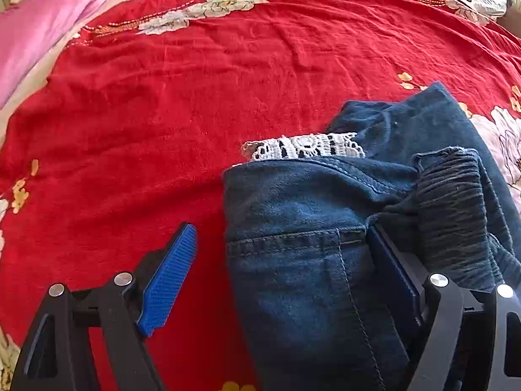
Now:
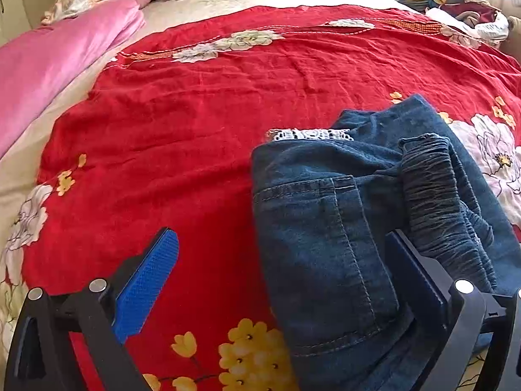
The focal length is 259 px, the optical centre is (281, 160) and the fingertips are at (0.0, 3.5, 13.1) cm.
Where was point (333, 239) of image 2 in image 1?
[339, 313]
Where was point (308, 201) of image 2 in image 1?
[306, 262]
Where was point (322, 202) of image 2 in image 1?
[325, 264]
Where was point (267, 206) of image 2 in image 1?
[248, 265]
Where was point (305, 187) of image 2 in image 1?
[300, 242]
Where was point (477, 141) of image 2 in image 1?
[500, 142]
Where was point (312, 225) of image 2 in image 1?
[312, 295]
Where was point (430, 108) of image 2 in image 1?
[453, 102]
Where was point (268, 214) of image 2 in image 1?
[250, 277]
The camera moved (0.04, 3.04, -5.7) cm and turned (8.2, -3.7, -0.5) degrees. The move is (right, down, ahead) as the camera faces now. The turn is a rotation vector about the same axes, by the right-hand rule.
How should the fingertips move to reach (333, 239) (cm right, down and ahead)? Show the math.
Match in image 1: (339, 313)
Lens distortion: too large to triangulate
Depth by eye ≈ 12.9 cm
Right of the camera ≈ 2.8 cm
Down from the camera ≈ 4.2 cm
Offset = (right, down, depth) − fingertips = (2.8, 4.2, 12.9) − (0.0, 3.5, 13.1) = (2.8, 0.7, -0.2) cm
If I closed now, would that point be between the fingertips? maybe
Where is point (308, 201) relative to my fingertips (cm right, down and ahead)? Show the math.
Match in image 1: (306, 262)
Lens distortion: small
Without the rotation = (306, 262) rotated by (-8.2, 3.7, 0.5) degrees = (324, 309)
Shift in y = 309 − 201 = 108 px
Pixels from centre = 309 − 160 = 149 px
Depth = (focal length × move down − pixels from centre × move ahead) ÷ shift = (259 × 3.04 − 149 × (-5.7)) ÷ 108 = (787.36 − (-849.3)) ÷ 108 = 1636.66 ÷ 108 = 15.2 cm
Right of the camera = (x − centre x) × depth ÷ focal length = (308 − 281) × 15.2 ÷ 259 = 1.6 cm
Down from the camera = (y − centre y) × depth ÷ focal length = (201 − 160) × 15.2 ÷ 259 = 2.4 cm
Offset = (right, down, depth) − fingertips = (1.6, 2.4, 15.2) − (0.0, 3.5, 13.1) = (1.6, -1.1, 2.1) cm
If I closed now, would that point be between the fingertips? no
